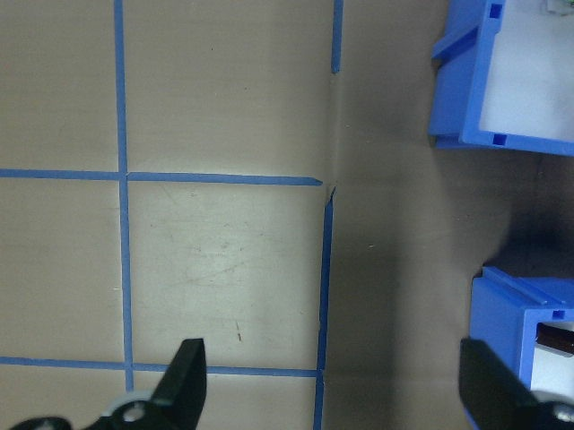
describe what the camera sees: A tan surface marked with blue lines, two blue bins with white interiors on the right, and dark gripper fingers at the bottom edge.
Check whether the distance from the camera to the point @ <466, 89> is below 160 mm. Nope.
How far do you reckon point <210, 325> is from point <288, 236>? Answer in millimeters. 147 mm.
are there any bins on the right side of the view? Yes, on the right.
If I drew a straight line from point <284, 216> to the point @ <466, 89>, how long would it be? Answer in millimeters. 231 mm.
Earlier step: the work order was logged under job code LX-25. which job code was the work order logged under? It was logged under job code LX-25.
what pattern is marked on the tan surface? Blue lines form a rectangular grid on it.
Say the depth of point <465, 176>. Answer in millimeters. 471 mm.
